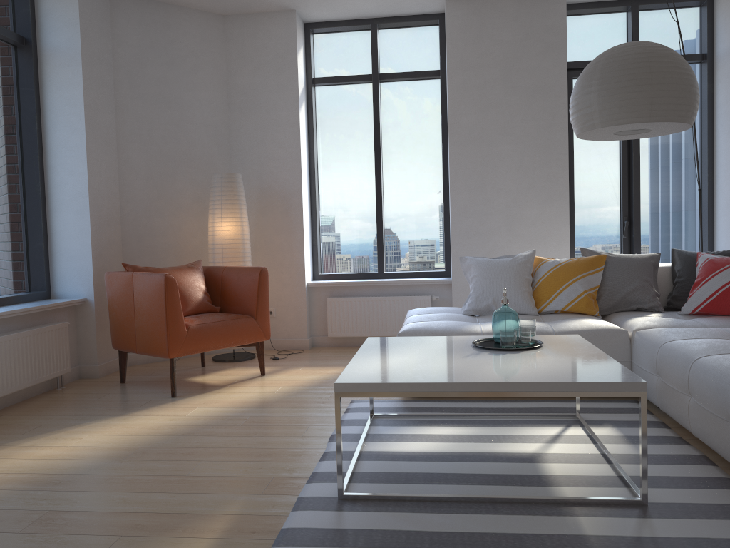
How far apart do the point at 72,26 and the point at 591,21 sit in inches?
171

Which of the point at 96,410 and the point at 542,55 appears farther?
the point at 542,55

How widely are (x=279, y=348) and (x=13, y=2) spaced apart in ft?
11.1

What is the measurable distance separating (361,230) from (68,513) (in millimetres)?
4095

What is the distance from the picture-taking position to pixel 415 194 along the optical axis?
597cm

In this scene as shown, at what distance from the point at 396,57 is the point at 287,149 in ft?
4.53

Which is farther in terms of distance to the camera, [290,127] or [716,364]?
[290,127]

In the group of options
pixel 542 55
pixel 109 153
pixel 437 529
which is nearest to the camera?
pixel 437 529

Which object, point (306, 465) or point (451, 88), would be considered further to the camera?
point (451, 88)

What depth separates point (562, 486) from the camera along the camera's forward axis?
2378mm

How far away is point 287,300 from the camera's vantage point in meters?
5.69

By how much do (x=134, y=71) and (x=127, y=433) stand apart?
10.4ft

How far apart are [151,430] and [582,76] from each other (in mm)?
2841

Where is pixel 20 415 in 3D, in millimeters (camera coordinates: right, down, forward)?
(-2020, 829, 3705)

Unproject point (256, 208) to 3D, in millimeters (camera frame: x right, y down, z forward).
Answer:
(-971, -586, 5681)

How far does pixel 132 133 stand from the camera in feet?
16.9

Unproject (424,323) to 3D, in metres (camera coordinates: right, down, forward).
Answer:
(0.37, 0.31, 3.92)

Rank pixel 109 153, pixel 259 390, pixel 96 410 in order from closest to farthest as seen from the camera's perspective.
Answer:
pixel 96 410 → pixel 259 390 → pixel 109 153

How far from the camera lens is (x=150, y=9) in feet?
17.1

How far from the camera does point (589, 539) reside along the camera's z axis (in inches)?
77.4

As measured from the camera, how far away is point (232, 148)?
568 cm

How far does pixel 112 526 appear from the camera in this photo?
2182 millimetres

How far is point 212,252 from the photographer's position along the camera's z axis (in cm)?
518
